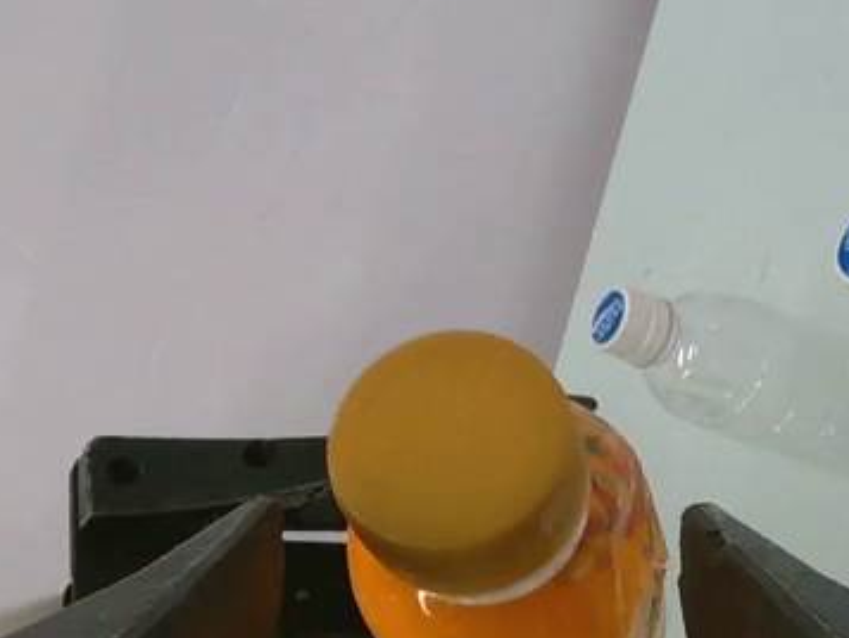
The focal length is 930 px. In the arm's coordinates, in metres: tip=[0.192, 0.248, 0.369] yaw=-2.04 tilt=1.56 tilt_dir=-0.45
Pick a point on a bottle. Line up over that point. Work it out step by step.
Bottle: pixel (505, 529)
Where the gripper would land: (478, 527)
Gap right in the picture ≈ 0.013 m
Gap up in the picture ≈ -0.008 m
Picture right, in the arm's axes = (cos(yaw), sin(yaw)) = (cos(-2.04), sin(-2.04)) = (-0.452, -0.892)
Picture up, in the arm's axes = (-sin(yaw), cos(yaw)) = (0.892, -0.452)
Move = gap right × picture right + gap up × picture up = 0.013 × (-0.452, -0.892) + (-0.008) × (0.892, -0.452) = (-0.013, -0.008) m
Goal = tip + move = (0.192, 0.248) + (-0.013, -0.008) = (0.179, 0.240) m
Length of the move = √((-0.013)² + (-0.008)²) = 0.015 m
Lined up already (within 0.02 m)? 0.015 < 0.02, so yes
